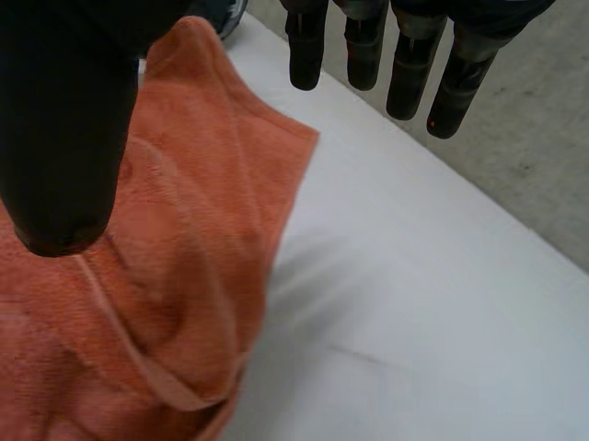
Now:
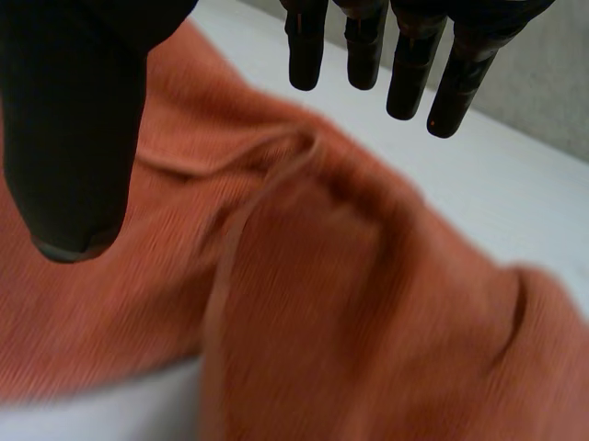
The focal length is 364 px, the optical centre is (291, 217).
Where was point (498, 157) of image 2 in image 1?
[520, 277]
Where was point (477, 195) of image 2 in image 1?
[488, 326]
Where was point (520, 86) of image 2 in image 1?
[559, 201]
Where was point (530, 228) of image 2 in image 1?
[537, 377]
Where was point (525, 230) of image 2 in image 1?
[531, 379]
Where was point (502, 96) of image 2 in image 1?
[539, 206]
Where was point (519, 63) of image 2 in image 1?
[562, 179]
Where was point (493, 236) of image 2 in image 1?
[494, 383]
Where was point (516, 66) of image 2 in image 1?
[559, 181]
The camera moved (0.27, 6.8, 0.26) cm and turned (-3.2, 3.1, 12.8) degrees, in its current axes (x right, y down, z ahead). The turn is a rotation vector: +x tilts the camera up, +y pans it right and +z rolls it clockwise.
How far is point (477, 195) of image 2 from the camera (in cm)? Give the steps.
In image 1: (488, 326)
Lens distortion: small
Corrected for the turn = (488, 326) rotated by (3.2, -3.1, -12.8) degrees = (477, 260)
Shift in y = 260 − 195 = 65 px
Pixels from centre = 260 − 217 = 43 px
Depth = (focal length × move down − pixels from centre × move ahead) / shift = (364 × 6.8 − 43 × 0.26) / 65 = (2475.2 − 11.18) / 65 = 2464.02 / 65 = 37.9 cm
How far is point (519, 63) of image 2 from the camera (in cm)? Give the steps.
In image 1: (562, 179)
Lens distortion: small
Corrected for the turn = (562, 179) rotated by (3.2, -3.1, -12.8) degrees = (519, 105)
Shift in y = 105 − 63 = 42 px
Pixels from centre = 105 − 217 = -112 px
Depth = (focal length × move down − pixels from centre × move ahead) / shift = (364 × 6.8 − (-112) × 0.26) / 42 = (2475.2 − (-29.12)) / 42 = 2504.32 / 42 = 59.6 cm
